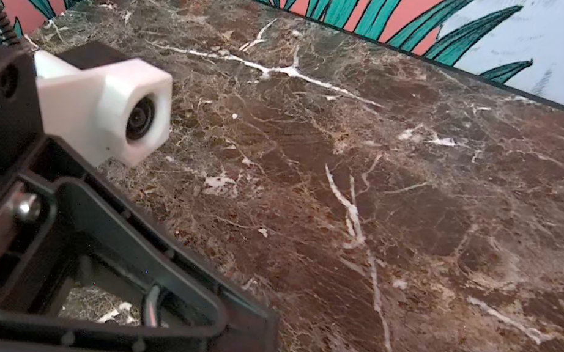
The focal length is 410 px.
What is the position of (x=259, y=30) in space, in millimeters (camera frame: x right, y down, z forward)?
(-33, -162, 521)

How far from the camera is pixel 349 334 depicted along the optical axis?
0.288 meters

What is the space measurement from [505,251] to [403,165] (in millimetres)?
93

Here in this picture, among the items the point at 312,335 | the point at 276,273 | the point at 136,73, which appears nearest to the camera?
the point at 136,73

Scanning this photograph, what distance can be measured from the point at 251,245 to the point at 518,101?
0.273 metres

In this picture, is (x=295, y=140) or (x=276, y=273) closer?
(x=276, y=273)

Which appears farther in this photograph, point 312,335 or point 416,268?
point 416,268

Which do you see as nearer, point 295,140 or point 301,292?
point 301,292

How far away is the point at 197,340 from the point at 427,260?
0.268m

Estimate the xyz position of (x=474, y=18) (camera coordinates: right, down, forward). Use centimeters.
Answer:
(17.3, -13.9, 47.4)

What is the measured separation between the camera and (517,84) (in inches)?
19.06

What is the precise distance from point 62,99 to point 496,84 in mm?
430

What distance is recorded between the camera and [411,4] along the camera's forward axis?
1.642 feet

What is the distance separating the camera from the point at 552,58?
1.505 ft

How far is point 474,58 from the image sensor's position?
49.4 centimetres

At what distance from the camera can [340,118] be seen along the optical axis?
423mm

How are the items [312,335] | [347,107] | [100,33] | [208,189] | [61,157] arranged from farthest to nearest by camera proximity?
[100,33] → [347,107] → [208,189] → [312,335] → [61,157]

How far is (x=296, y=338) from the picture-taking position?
283 mm

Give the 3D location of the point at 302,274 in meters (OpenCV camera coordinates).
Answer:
(0.012, 0.069, 0.314)

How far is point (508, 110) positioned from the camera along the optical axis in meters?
0.432

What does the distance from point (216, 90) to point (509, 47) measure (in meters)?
0.277

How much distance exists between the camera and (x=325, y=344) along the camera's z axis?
0.282 m

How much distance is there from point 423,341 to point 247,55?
329 mm
